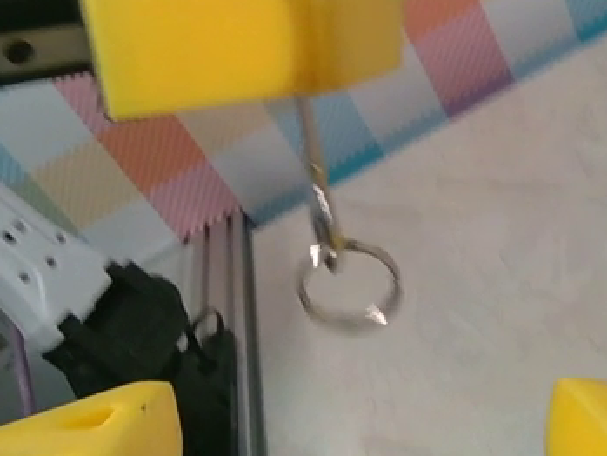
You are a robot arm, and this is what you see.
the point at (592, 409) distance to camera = 8 centimeters.
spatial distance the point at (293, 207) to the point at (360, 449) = 41 centimeters.
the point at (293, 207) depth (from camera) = 82 centimeters.
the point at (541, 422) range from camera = 40 centimeters.
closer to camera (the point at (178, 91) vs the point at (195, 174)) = The point at (178, 91).
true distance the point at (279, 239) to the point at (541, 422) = 37 centimeters.
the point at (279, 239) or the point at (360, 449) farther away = The point at (279, 239).
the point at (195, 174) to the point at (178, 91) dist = 70 centimeters.
